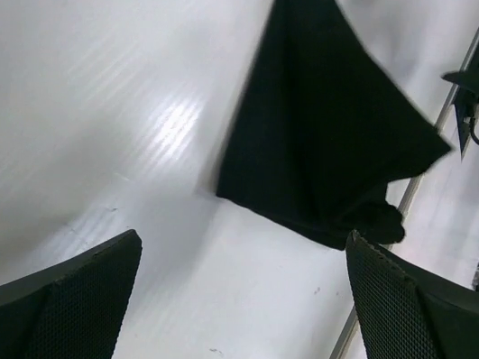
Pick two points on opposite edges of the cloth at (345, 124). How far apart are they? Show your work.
True size: about 12.1 cm
Edges: (248, 79), (430, 164)
Size in the image = sqrt((430 - 248)^2 + (164 - 79)^2) = 201 px
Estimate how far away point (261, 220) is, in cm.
25.2
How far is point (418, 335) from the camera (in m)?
0.082
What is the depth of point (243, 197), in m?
0.226
